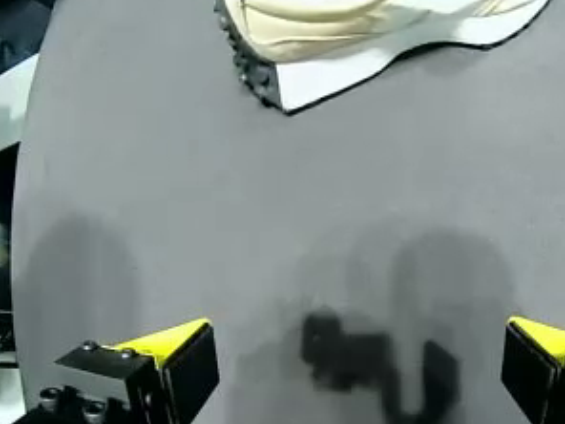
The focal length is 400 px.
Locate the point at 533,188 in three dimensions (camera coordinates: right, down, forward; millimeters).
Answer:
(155, -13, 216)

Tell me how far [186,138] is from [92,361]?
0.739ft

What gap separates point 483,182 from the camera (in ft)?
0.741

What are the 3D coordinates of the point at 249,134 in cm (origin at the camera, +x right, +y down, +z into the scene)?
(-2.4, -5.2, 27.4)

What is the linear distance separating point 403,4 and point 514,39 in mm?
113

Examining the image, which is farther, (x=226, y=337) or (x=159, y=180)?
(x=159, y=180)

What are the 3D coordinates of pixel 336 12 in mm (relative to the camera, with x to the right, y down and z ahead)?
(26, -108, 199)

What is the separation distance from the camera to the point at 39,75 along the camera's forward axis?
357 mm

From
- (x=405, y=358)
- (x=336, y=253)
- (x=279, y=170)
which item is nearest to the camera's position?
(x=405, y=358)

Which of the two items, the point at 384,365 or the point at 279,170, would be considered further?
the point at 279,170

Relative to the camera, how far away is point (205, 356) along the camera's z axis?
114 millimetres

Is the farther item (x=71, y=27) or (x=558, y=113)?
(x=71, y=27)

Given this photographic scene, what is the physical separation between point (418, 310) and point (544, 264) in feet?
0.271

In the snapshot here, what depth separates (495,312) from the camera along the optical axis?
20.4 centimetres

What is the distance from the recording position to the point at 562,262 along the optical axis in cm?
20.0

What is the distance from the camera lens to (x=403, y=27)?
0.225 meters

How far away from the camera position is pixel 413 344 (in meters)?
0.212

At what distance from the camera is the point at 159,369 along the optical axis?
88mm

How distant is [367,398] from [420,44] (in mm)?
231

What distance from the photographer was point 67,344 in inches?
10.42

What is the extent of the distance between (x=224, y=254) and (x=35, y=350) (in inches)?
7.47

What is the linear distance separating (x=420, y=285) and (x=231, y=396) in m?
0.132

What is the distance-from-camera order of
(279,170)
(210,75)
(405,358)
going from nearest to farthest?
(405,358), (279,170), (210,75)
